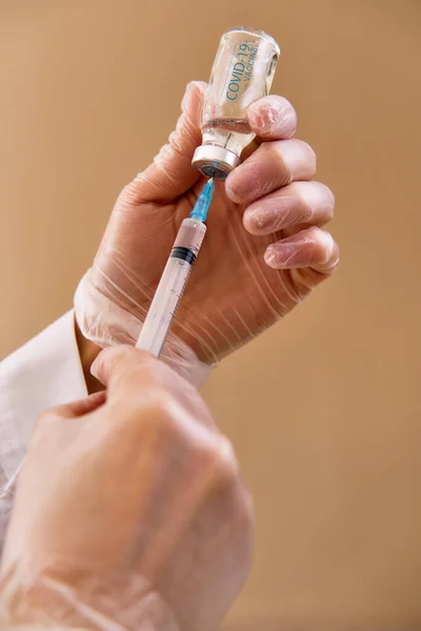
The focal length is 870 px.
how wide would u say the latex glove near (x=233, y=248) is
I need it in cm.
9.0 centimetres
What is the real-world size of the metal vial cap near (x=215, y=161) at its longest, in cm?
1.7 centimetres
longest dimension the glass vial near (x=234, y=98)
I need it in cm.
5.9 centimetres
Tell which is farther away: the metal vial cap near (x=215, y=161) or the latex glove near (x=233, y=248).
the latex glove
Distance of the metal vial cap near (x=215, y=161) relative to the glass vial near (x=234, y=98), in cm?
2.7 centimetres
